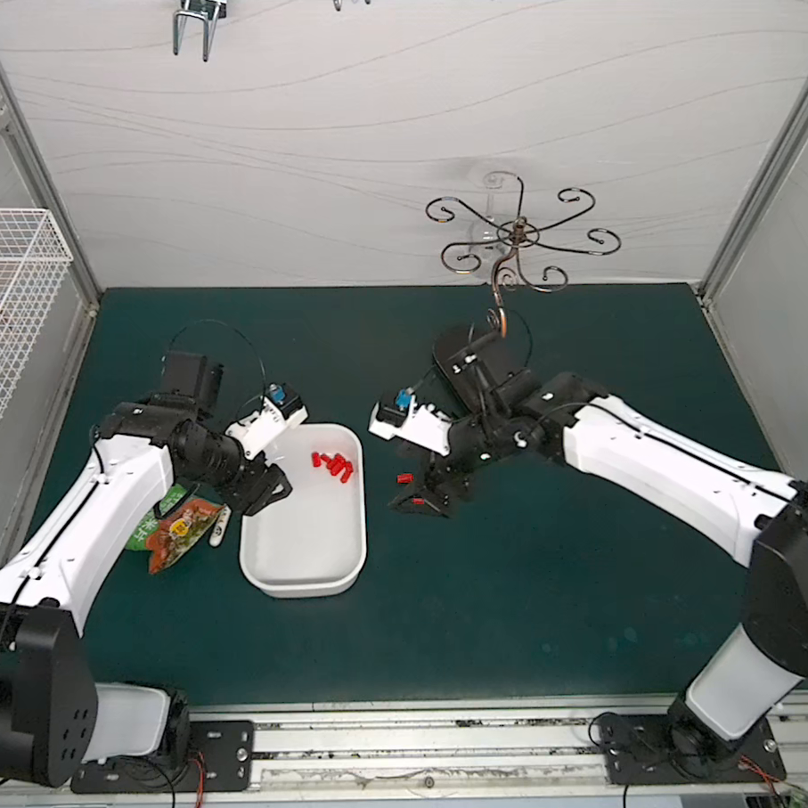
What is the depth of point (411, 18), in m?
0.878
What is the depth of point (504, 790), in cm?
73.3
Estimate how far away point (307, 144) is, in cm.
103.3
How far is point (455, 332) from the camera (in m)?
1.174
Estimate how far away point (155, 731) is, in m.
0.632
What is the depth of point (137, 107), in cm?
97.2
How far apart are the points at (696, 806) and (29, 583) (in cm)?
74.2
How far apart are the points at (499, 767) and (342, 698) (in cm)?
19.8
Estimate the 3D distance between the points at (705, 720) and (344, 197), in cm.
87.2
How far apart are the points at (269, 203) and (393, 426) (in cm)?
55.3
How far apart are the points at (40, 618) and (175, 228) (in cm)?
85.0
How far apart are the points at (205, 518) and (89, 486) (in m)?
0.406
